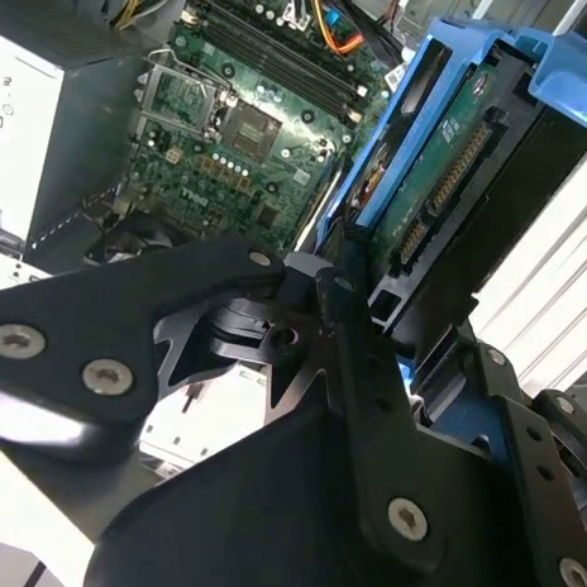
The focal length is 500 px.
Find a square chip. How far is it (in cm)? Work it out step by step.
Pixel: (251, 129)
Edge pixels: (228, 119), (272, 143)
Apparent size = √((272 − 228)² + (143 − 119)²) = 50 px
Real size ≈ 4.3 cm
Distance from the camera = focal length × real size / apparent size = 500 × 4.3 / 50 = 43.0 cm
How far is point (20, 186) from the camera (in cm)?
33.3
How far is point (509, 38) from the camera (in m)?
0.119
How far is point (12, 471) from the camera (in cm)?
6.0
